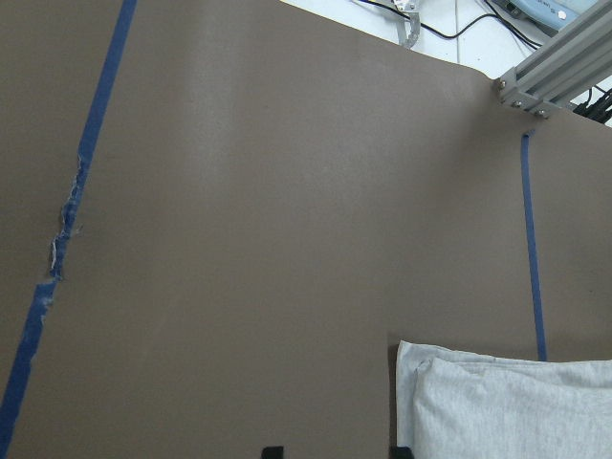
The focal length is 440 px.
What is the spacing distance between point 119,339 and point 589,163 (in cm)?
51.1

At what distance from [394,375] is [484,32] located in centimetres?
56.8

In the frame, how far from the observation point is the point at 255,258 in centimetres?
32.8

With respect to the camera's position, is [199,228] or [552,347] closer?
[199,228]

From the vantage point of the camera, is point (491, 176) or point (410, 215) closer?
point (410, 215)

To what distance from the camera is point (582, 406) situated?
0.393 meters

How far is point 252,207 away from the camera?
1.115 feet

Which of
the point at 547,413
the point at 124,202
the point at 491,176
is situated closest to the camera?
the point at 124,202

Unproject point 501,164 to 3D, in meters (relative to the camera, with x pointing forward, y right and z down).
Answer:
(0.449, 0.197, -0.068)

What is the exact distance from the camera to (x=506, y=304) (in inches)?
15.67

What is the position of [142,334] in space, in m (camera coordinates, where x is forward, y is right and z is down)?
(0.286, -0.106, 0.066)

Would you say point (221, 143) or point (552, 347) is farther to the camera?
point (552, 347)

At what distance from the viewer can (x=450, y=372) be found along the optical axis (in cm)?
35.5

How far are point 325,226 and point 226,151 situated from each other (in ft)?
0.320

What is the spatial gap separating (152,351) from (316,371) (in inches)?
4.48

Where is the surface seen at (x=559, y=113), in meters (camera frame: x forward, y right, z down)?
(0.506, 0.289, -0.136)

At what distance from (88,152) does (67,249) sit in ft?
0.229

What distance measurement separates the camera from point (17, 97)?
0.302 metres

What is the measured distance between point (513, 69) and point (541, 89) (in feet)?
0.114

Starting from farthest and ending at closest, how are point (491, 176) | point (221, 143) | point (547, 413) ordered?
point (491, 176)
point (547, 413)
point (221, 143)

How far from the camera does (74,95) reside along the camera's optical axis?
31.6 centimetres

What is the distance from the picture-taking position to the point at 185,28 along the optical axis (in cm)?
36.4

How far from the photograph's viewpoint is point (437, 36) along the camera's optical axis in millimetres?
634
